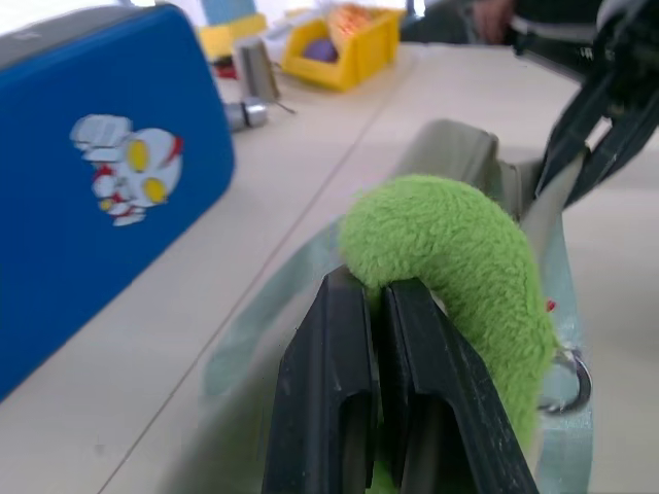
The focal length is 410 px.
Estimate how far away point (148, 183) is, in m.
0.345
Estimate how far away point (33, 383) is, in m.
0.301
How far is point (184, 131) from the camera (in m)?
0.367
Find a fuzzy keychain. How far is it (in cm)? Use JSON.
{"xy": [463, 257], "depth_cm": 8.4}
